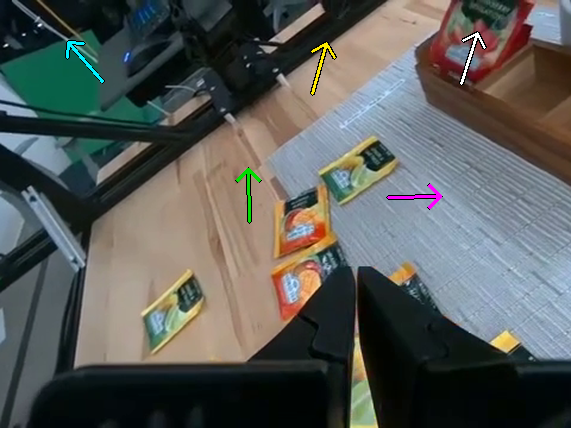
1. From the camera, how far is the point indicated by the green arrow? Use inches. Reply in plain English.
I'd say 21.2 in.
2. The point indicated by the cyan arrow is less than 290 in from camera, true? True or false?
true
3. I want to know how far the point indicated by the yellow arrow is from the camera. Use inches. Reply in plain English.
Somewhere near 25.2 in.
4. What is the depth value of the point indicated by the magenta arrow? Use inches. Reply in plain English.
Roughly 13.1 in from the viewpoint.
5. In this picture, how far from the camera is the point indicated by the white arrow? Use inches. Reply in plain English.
About 12.8 in from the camera.
